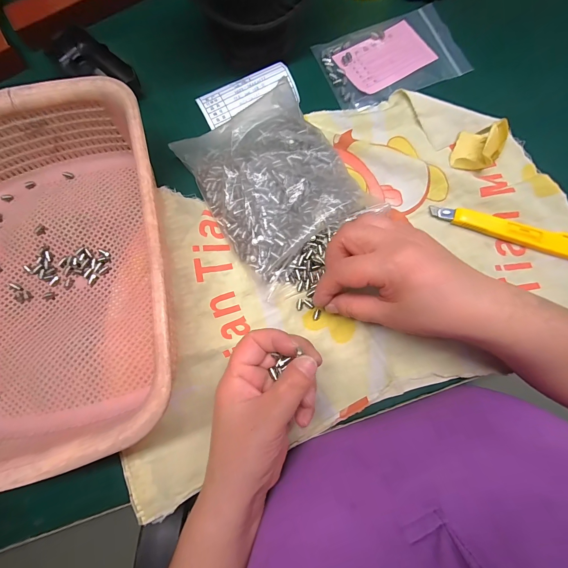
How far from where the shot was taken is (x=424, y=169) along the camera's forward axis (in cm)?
29.4

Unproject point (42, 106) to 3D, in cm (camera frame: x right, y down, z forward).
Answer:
(-21.0, -15.4, 26.2)

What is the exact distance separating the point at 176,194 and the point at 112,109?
86 mm

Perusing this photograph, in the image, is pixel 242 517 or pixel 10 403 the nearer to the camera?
pixel 242 517

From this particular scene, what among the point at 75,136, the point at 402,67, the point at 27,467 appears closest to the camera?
the point at 27,467

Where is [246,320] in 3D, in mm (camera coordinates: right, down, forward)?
(-34, 33, 276)

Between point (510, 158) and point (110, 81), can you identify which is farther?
point (510, 158)

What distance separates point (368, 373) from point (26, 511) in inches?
11.72

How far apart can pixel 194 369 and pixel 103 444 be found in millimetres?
97

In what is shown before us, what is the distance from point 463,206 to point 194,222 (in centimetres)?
26.3

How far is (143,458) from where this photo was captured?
24.9 cm

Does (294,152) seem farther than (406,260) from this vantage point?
Yes

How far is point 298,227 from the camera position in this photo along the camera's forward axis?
28.9 centimetres

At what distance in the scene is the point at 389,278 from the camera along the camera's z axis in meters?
0.204

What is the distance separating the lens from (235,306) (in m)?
0.279

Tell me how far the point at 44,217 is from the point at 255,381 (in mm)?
267

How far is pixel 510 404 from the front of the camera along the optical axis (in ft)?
0.785

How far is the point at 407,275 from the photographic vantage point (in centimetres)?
20.0

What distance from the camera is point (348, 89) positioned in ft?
1.092

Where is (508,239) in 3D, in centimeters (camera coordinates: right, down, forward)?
(20.8, -4.1, 28.0)

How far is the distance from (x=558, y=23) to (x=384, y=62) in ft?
0.976

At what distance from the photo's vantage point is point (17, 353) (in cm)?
27.1

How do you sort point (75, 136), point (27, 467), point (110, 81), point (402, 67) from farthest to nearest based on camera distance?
point (402, 67), point (75, 136), point (110, 81), point (27, 467)
